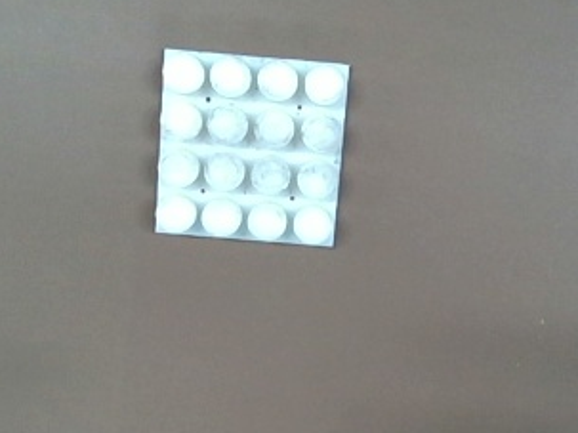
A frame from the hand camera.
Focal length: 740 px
Prompt: How far into the scene is pixel [548, 79], counting from the camera (mm)? Reply in plain English.
Response: From the lens, pixel [548, 79] is about 514 mm away.

Prompt: What distance is there between pixel [187, 271] and pixel [180, 159] (mm)? Reply in plain English.
Response: The distance separating pixel [187, 271] and pixel [180, 159] is roughly 81 mm.

Prompt: Pixel [199, 231] is how far from pixel [403, 334] (mm)? Reply in plain English.
Response: Taking depth into account, pixel [403, 334] and pixel [199, 231] are 166 mm apart.

Prompt: I want to know how far pixel [403, 334] is from the camera. Measure in mm. Reply in plain English.
Response: From where the picture was taken, pixel [403, 334] is about 534 mm away.

Prompt: Checking: how far is pixel [199, 231] from my camera right now (mm)? Reply in plain English.
Response: Relative to the camera, pixel [199, 231] sits at a depth of 529 mm.

